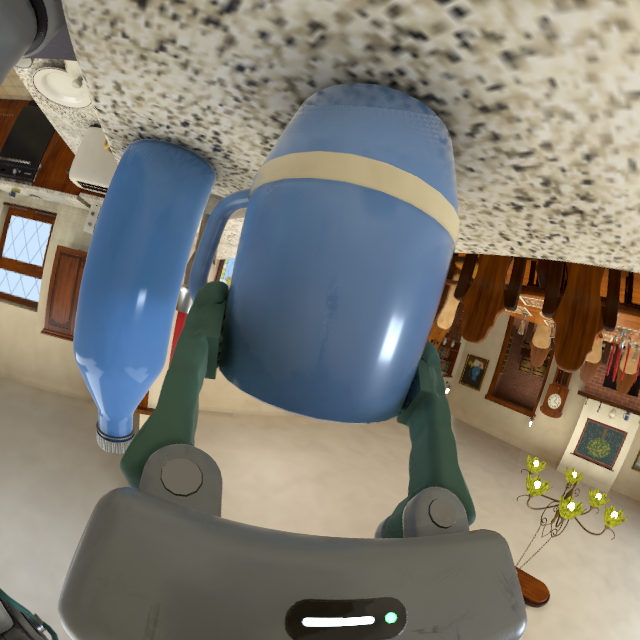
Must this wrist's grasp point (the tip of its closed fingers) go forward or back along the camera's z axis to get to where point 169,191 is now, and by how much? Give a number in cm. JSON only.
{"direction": "forward", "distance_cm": 4.2}

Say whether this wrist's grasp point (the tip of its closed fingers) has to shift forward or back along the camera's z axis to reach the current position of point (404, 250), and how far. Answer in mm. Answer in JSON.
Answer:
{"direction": "back", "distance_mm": 54}

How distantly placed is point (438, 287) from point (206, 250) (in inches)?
5.07

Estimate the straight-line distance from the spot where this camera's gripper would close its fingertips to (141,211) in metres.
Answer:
0.168

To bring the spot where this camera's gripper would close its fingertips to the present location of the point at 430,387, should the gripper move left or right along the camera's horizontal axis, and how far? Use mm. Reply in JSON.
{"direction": "right", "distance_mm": 46}

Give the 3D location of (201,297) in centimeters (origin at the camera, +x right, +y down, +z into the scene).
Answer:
(-5.1, -1.0, 11.0)

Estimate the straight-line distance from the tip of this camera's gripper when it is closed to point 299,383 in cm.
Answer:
5.4

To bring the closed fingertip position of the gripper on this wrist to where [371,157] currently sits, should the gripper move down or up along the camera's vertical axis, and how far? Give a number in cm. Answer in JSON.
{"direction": "up", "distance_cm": 6.0}

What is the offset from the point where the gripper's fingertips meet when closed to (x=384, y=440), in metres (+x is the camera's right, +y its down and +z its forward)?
(1.019, 1.895, 3.830)

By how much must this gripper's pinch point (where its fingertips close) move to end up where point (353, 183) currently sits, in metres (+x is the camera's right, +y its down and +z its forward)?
(0.010, -0.050, -0.059)

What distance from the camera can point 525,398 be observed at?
7.570 metres

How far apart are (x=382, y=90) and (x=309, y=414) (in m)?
0.126

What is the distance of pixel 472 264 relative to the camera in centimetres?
155.0

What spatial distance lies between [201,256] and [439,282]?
0.430 feet

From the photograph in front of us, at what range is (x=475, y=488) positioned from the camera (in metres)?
2.794

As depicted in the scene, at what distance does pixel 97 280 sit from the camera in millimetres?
164

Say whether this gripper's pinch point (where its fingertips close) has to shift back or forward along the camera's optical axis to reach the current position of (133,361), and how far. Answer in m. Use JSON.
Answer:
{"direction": "forward", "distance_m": 0.053}

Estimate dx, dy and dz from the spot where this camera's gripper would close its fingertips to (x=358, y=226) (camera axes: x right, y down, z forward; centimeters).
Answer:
(1.2, -3.6, -5.7)

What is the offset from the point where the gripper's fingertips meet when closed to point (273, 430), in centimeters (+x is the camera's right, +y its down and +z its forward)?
(-61.7, 145.8, 326.9)

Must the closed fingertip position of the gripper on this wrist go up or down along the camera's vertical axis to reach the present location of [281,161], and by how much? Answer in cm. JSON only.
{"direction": "up", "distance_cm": 6.5}
